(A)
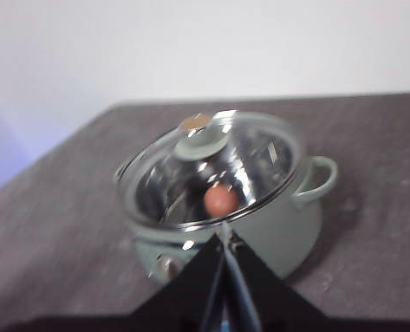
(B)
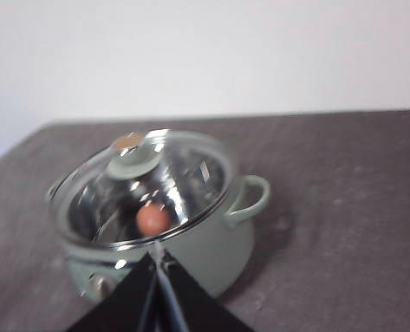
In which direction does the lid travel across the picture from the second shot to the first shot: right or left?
right
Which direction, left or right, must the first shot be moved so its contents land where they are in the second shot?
left
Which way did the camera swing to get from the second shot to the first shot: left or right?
left
